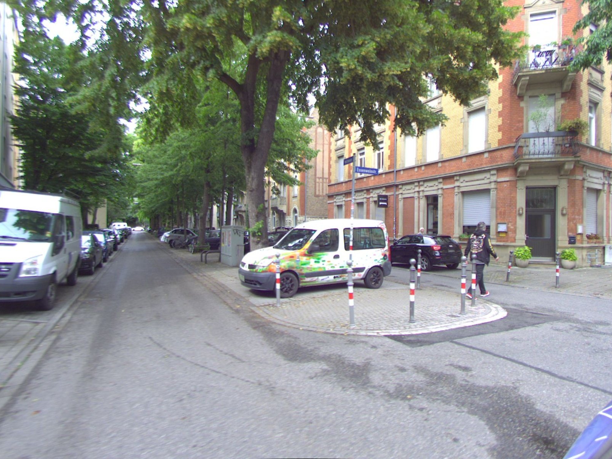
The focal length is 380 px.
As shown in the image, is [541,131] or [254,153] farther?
[541,131]

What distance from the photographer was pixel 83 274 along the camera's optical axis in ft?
45.8

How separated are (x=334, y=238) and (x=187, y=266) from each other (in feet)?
28.1

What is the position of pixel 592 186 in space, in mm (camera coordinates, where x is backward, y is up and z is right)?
(-16835, 1855, 12721)

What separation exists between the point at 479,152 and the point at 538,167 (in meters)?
2.67

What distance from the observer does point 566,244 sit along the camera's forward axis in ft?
51.6

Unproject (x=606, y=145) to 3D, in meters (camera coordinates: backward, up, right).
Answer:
(-17.11, 3.66, 13.55)

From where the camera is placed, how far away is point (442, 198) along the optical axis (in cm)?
2011

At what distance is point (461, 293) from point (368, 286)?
7.39 ft

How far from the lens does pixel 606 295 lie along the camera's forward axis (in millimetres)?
9576

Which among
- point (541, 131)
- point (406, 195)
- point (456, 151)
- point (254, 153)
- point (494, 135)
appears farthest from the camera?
point (406, 195)

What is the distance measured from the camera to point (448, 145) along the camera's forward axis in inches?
778

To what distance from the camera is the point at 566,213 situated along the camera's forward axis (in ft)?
51.8

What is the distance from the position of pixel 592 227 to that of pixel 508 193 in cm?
420

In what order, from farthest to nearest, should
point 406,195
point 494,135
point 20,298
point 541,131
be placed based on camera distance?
point 406,195
point 494,135
point 541,131
point 20,298

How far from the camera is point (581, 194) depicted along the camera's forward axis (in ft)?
51.8

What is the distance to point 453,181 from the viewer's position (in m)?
19.5

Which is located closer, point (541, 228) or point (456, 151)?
point (541, 228)

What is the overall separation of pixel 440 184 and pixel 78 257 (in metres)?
16.9

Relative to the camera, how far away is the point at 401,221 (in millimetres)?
23241

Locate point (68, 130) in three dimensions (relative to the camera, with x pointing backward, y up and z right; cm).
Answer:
(-2785, 699, -1745)

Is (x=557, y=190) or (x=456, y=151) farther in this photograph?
(x=456, y=151)

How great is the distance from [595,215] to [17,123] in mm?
34112
